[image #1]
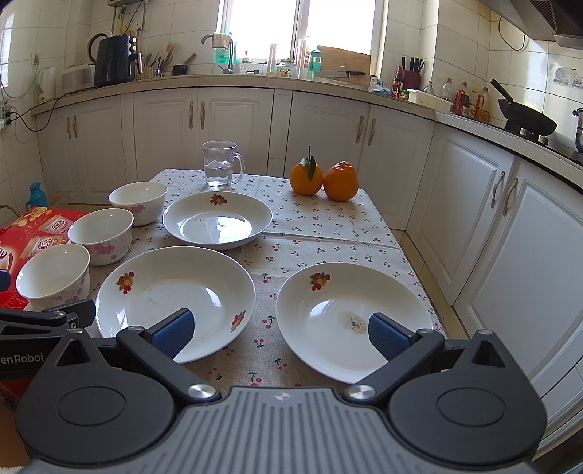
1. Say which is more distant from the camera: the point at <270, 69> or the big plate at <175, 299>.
the point at <270, 69>
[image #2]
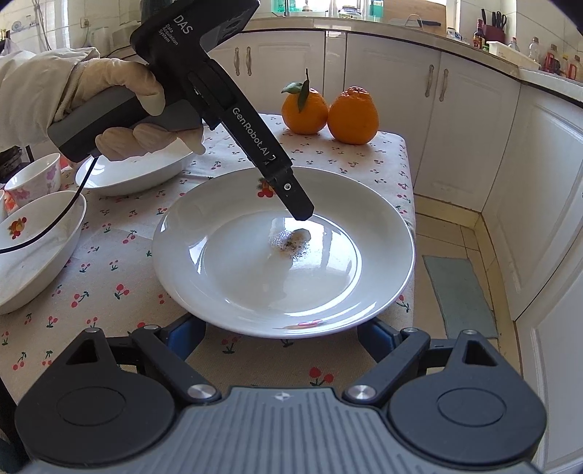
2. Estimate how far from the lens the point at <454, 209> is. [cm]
110 cm
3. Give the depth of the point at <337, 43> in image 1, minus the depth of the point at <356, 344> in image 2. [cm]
123 cm
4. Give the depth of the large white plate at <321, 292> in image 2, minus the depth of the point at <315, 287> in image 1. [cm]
-18 cm
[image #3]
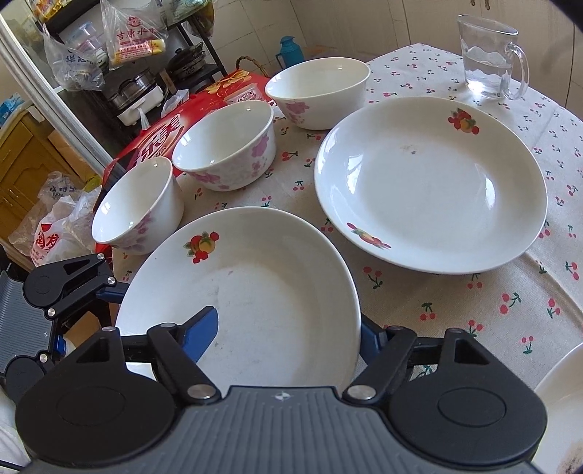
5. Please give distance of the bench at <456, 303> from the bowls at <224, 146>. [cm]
27 cm
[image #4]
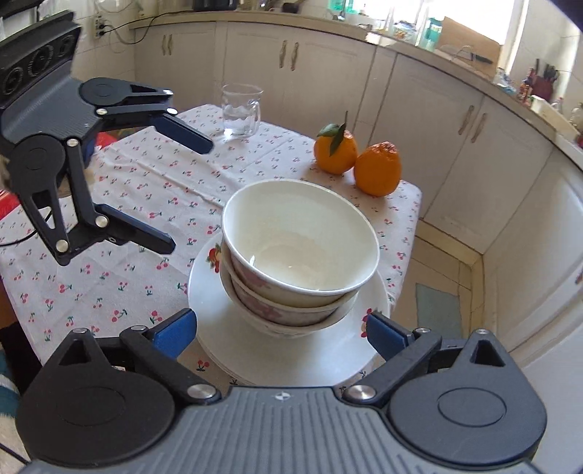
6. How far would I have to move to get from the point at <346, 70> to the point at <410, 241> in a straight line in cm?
91 cm
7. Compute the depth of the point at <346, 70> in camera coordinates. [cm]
92 cm
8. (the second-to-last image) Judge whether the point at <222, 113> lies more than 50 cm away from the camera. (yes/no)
no
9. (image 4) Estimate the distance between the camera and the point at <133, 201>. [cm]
34 cm
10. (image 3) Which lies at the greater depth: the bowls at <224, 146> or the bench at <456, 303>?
the bowls
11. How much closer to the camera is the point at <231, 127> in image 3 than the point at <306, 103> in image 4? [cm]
83 cm
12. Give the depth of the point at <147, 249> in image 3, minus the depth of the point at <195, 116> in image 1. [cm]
-94 cm
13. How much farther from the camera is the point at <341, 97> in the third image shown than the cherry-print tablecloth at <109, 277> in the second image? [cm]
3 cm
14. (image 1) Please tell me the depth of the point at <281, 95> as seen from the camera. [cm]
112 cm
